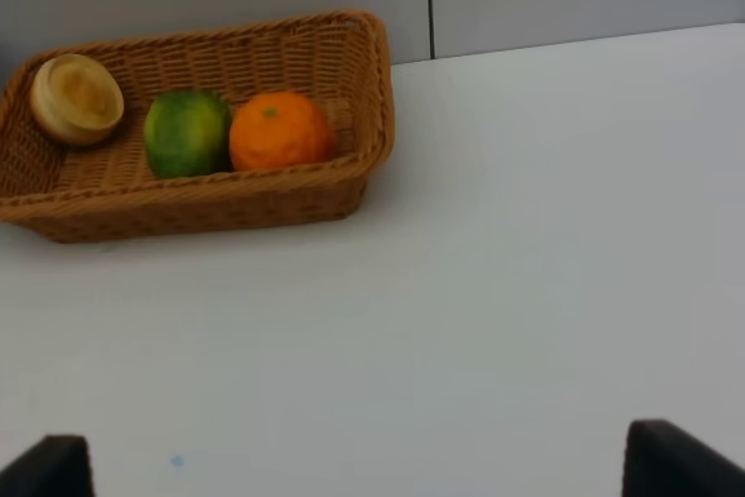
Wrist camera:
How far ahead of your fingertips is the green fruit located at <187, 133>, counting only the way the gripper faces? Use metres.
Roughly 0.436 m ahead of the tips.
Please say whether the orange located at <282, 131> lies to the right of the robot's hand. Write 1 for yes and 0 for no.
0
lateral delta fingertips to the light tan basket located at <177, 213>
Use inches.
I'd say 4.2 in to the left.
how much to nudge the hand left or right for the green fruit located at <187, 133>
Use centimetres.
10.1 cm to the left.
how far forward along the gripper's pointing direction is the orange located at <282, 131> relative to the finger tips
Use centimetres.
Approx. 42.2 cm.
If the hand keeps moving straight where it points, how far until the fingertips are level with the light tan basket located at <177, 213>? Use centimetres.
Looks like 41.0 cm.
